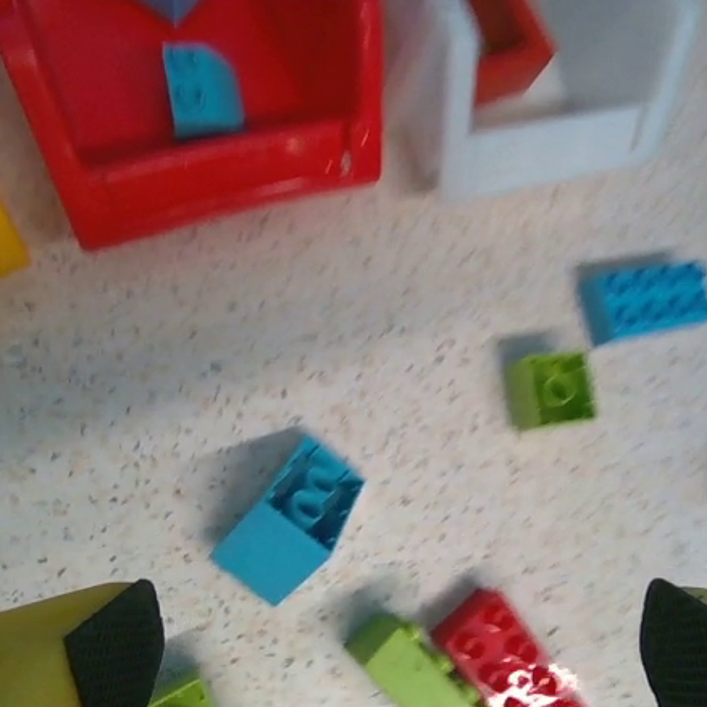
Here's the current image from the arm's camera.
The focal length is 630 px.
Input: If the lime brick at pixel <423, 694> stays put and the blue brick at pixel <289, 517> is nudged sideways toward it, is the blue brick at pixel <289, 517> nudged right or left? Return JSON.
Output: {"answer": "right"}
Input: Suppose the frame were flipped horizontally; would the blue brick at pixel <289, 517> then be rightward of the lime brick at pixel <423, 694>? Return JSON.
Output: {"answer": "yes"}
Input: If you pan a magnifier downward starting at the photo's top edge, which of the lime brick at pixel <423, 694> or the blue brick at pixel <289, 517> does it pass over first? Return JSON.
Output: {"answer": "the blue brick"}
